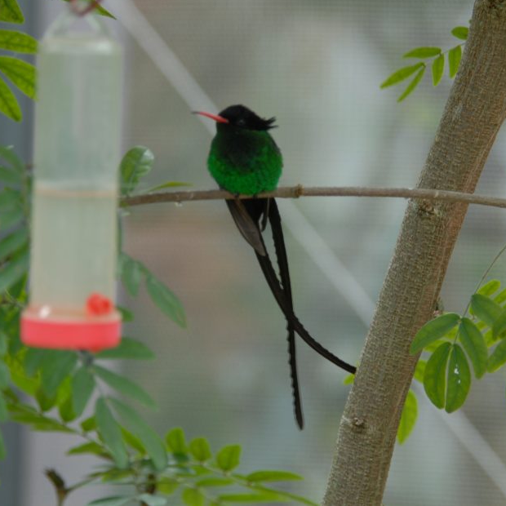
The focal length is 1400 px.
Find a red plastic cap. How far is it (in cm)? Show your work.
Position in the image: (70, 331)
Opposite edges: (20, 330), (120, 333)
Span in pixels = sqrt((120 - 20)^2 + (333 - 330)^2) = 100 px
Physical span ≈ 4.6 cm
Distance from the camera = focal length * physical span / span in pixels = 1400 * 4.6 / 100 = 64.4 cm
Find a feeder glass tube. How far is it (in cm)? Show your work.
Position in the image: (75, 189)
Opposite edges: (70, 346), (80, 18)
Span in pixels = sqrt((80 - 70)^2 + (346 - 18)^2) = 328 px
Physical span ≈ 16.0 cm
Distance from the camera = focal length * physical span / span in pixels = 1400 * 16.0 / 328 = 68.3 cm
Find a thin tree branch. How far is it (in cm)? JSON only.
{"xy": [361, 192], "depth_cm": 77.7}
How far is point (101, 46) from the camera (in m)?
0.690
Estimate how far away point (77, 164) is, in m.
0.689
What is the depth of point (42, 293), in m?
0.674
